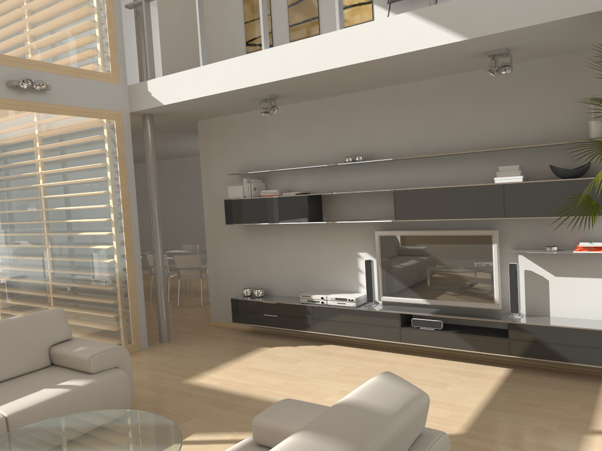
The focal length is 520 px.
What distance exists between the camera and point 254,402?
4238 millimetres

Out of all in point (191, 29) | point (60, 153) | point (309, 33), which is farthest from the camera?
point (191, 29)

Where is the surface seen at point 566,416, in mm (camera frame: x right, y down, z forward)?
(1865, 1341, 3663)

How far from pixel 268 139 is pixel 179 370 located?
2.78m

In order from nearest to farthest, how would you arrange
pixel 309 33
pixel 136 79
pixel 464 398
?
pixel 464 398, pixel 309 33, pixel 136 79

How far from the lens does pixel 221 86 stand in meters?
5.08

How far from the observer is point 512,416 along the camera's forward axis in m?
3.72

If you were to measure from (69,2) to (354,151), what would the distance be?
3.29 m

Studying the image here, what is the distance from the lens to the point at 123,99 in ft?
19.1

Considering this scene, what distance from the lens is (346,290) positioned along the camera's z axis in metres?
5.75

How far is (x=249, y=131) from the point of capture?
6336mm

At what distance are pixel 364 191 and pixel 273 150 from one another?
1.46m

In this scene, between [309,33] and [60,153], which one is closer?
[60,153]

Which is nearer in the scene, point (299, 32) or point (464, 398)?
point (464, 398)

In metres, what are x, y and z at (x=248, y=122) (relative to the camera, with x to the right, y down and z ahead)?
(-0.64, -1.25, 6.33)

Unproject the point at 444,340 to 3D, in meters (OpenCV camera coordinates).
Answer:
(1.33, 1.08, 4.85)

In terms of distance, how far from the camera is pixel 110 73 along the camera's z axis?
5.68m

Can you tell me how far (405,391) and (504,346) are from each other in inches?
106

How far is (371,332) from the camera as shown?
528cm

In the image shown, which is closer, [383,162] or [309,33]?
[383,162]

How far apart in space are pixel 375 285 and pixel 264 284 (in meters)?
1.51

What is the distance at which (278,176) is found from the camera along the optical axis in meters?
6.14

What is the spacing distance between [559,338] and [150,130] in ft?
15.5
